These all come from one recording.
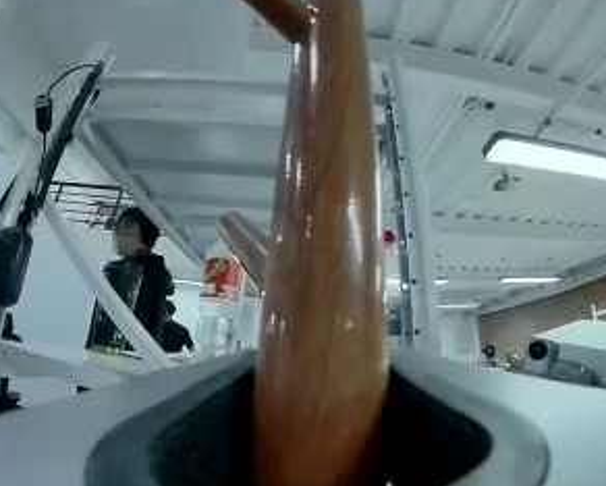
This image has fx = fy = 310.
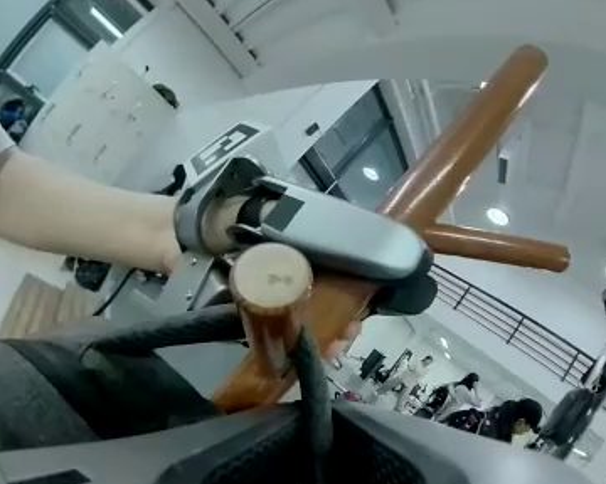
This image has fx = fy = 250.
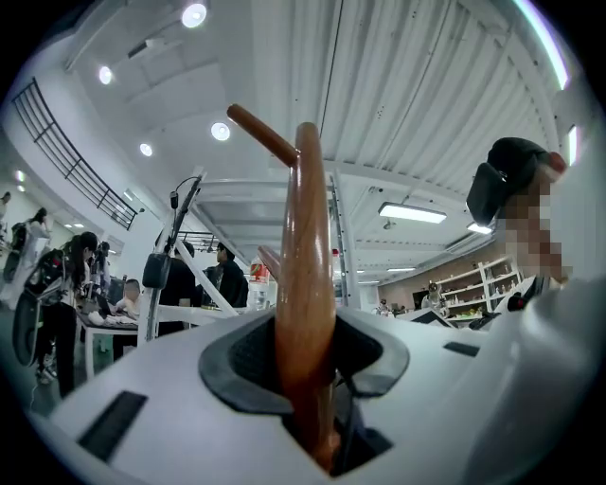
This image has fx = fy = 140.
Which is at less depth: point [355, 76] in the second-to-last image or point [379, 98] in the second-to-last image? When point [355, 76] in the second-to-last image and point [379, 98] in the second-to-last image are compared by distance to the camera, the closer is point [355, 76] in the second-to-last image.
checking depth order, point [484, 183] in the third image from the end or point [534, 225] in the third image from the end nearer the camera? When point [484, 183] in the third image from the end and point [534, 225] in the third image from the end are compared by distance to the camera, the closer is point [484, 183] in the third image from the end.
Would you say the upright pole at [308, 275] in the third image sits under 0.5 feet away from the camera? Yes
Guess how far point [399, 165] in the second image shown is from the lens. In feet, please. Measured from the camera, point [399, 165] in the second image shown is 17.0 feet away.
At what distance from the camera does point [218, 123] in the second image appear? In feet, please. From the lens, point [218, 123] in the second image is about 8.9 feet away.
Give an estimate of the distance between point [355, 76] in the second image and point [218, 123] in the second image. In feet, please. The distance from point [355, 76] in the second image to point [218, 123] in the second image is 5.8 feet.
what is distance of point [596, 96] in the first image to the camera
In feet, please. Measured from the camera, point [596, 96] in the first image is 4.6 feet away.
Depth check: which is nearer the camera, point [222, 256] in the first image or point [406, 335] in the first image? Out of point [222, 256] in the first image and point [406, 335] in the first image, closest to the camera is point [406, 335] in the first image.
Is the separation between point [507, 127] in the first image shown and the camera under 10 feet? Yes
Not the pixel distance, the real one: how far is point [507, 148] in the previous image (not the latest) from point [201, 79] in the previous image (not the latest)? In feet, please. As the crow flies, point [507, 148] in the previous image (not the latest) to point [201, 79] in the previous image (not the latest) is 14.3 feet.
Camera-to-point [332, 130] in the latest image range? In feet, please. Point [332, 130] in the latest image is at a depth of 3.8 feet.
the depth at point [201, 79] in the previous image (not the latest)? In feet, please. The distance from the camera to point [201, 79] in the previous image (not the latest) is 8.0 feet.
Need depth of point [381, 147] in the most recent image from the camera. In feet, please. Point [381, 147] in the most recent image has a depth from the camera of 4.1 feet.
